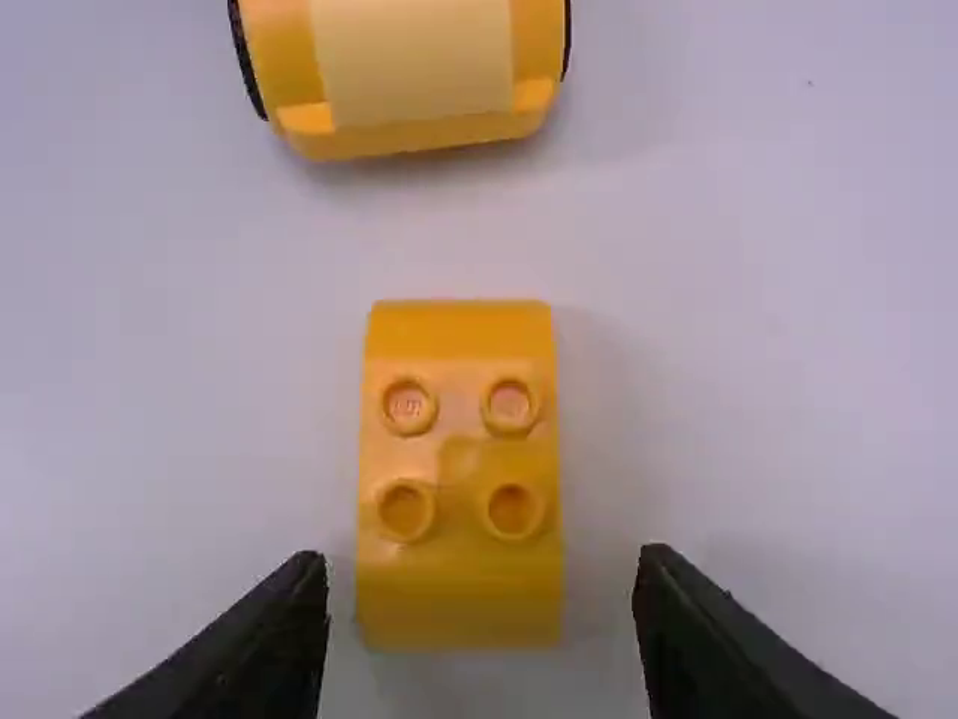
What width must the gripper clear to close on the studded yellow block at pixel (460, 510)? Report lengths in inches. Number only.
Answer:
1.1
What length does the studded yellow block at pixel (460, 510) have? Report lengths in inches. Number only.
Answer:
2.1
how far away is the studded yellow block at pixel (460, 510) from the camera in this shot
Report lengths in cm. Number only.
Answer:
8.5
